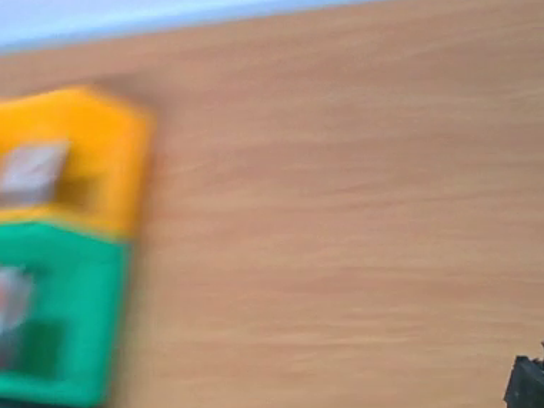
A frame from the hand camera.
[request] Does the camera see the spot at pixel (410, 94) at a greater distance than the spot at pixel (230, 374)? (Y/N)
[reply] Y
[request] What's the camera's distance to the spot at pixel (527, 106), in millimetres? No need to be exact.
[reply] 431
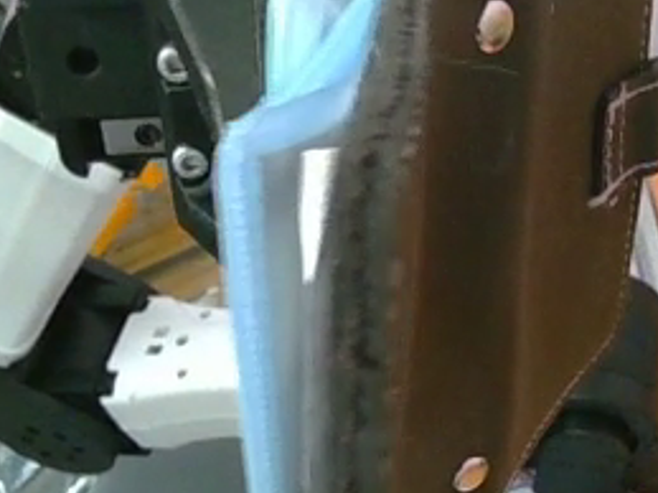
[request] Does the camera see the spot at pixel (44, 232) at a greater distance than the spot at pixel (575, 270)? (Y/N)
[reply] Y
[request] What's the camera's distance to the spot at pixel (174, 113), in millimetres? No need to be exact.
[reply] 196
